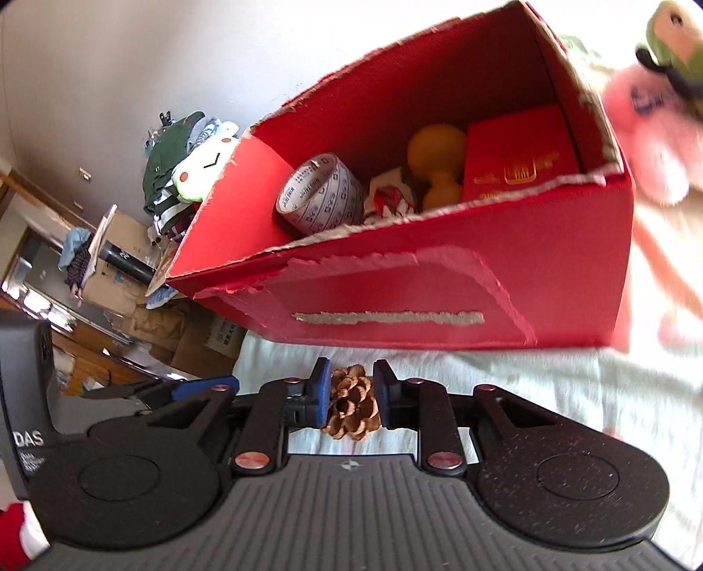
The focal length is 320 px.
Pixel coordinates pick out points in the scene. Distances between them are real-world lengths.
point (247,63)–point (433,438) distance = 80 centimetres.
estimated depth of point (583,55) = 23 centimetres.
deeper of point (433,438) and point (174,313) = Point (174,313).
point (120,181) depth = 118 centimetres.
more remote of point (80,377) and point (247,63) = Point (80,377).
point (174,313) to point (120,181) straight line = 71 centimetres.
